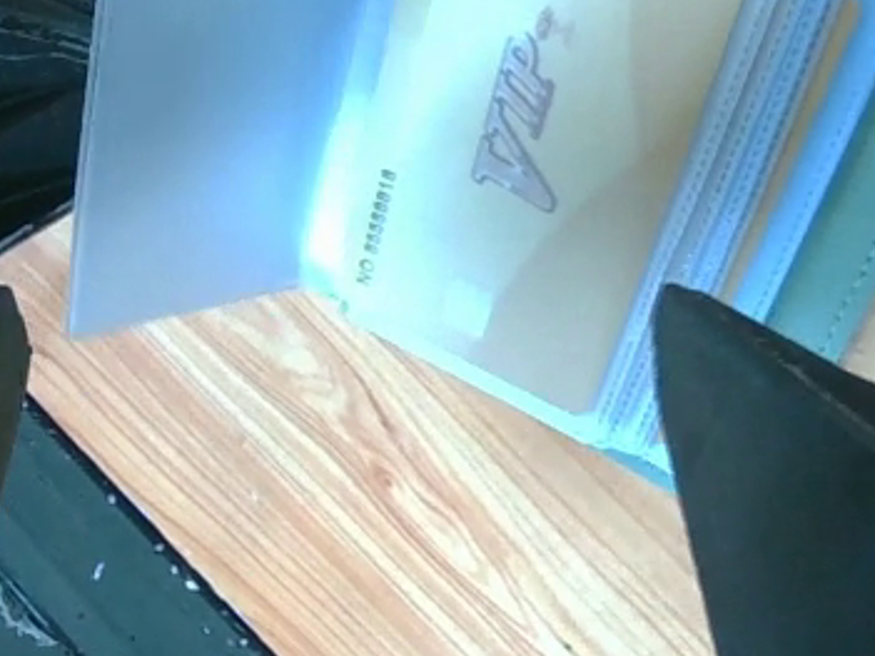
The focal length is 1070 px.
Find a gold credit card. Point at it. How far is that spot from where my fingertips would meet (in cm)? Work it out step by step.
Where the fingertips would meet: at (295, 316), depth: about 14.9 cm
Gold credit card: at (564, 16), depth: about 17.0 cm
Forward = object depth - fingertip depth = 17.0 - 14.9 = 2.1 cm
Right of the fingertips: about 4.2 cm
Down from the fingertips: about -4.5 cm
Total distance = sqrt(forward^2 + right^2 + down^2) = sqrt(2.1^2 + 4.2^2 + (-4.5)^2) = 6.5 cm
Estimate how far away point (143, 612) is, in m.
0.30
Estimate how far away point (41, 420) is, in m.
0.30
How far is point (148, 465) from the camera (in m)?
0.28
